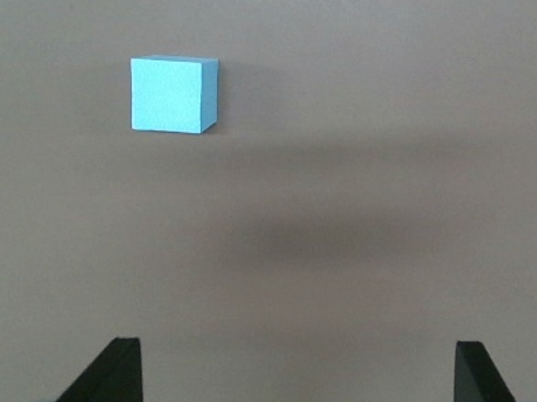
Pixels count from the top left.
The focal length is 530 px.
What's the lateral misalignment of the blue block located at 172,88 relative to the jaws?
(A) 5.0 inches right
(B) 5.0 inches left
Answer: (B)
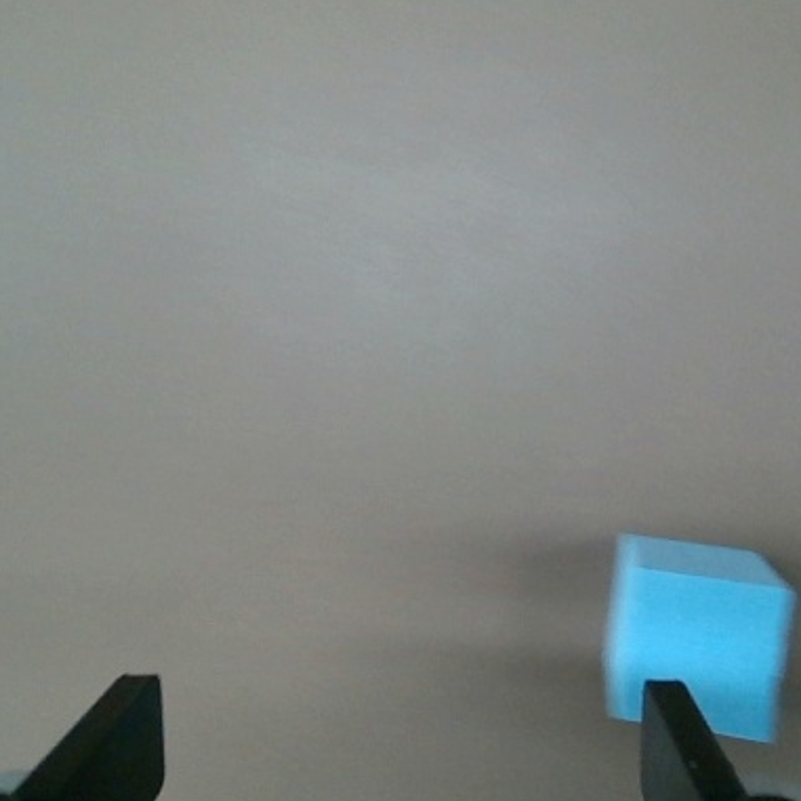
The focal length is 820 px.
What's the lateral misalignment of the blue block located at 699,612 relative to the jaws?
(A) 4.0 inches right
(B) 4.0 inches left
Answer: (A)
